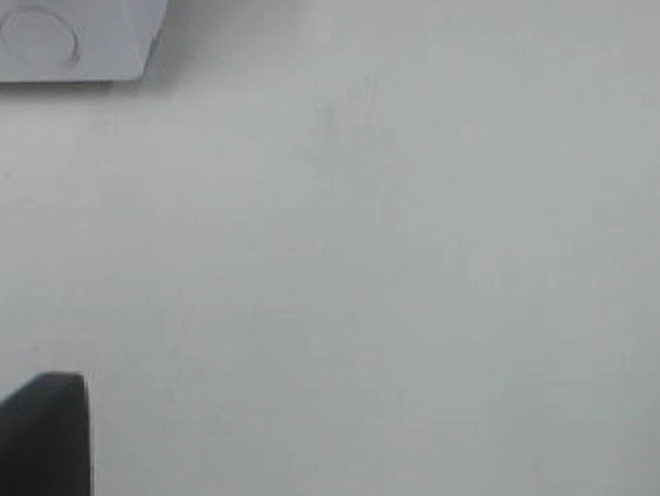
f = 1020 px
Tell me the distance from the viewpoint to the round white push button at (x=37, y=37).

It's about 50.7 cm away.

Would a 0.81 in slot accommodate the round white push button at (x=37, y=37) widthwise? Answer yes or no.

No.

